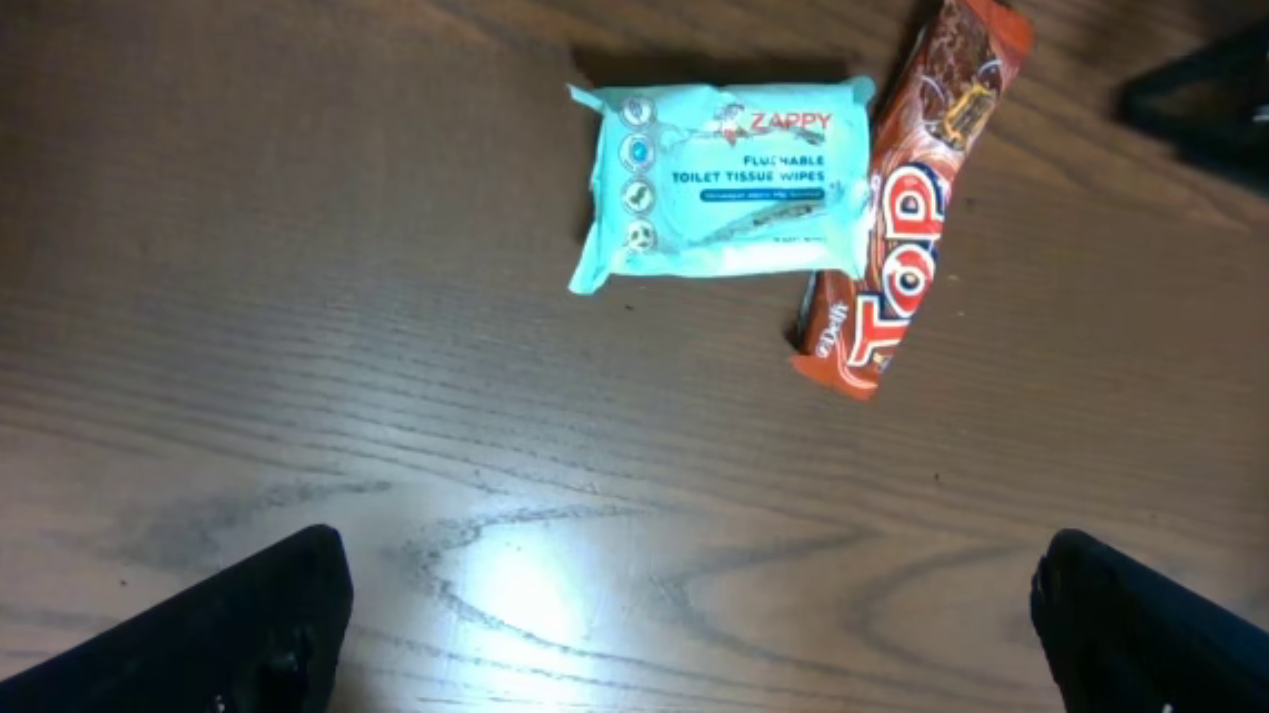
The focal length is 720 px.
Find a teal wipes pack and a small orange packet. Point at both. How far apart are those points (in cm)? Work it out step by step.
Teal wipes pack: pixel (730, 165), depth ≈ 27.4 cm
Small orange packet: pixel (976, 43), depth ≈ 29.0 cm
Gap across the image ≈ 11.4 cm
Depth gap = 29.0 - 27.4 = 1.6 cm
Total distance = √(gap across the image² + depth gap²) = √(11.4² + 1.6²) = 11.5 cm
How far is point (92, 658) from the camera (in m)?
0.063
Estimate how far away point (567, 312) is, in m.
0.301
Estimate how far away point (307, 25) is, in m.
0.263
